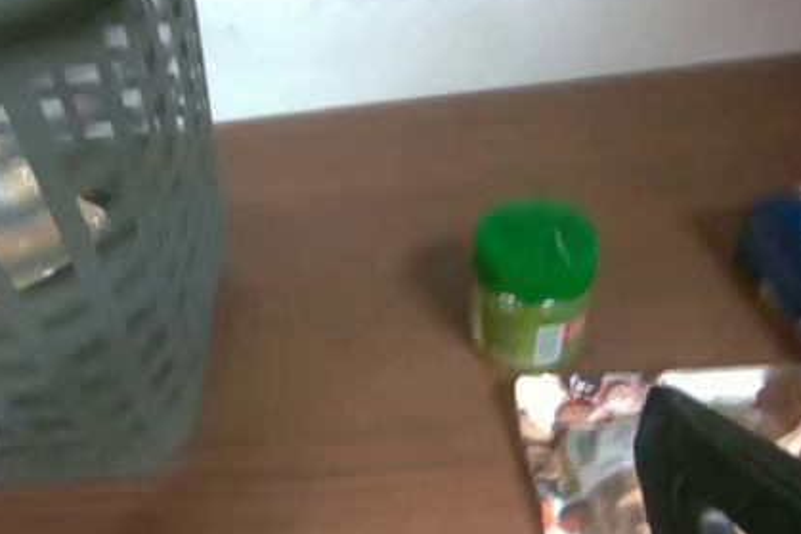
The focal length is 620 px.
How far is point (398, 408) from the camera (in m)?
0.354
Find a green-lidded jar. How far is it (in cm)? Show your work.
Location: (536, 238)
Edge pixels: (477, 284), (590, 287)
Span in pixels = √((590 − 477)² + (287 − 284)²) = 113 px
Real span ≈ 5.8 cm
Distance from the camera = focal length × real span / span in pixels = 620 × 5.8 / 113 = 31.8 cm
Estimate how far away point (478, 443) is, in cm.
33.2
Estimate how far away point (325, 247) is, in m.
0.476
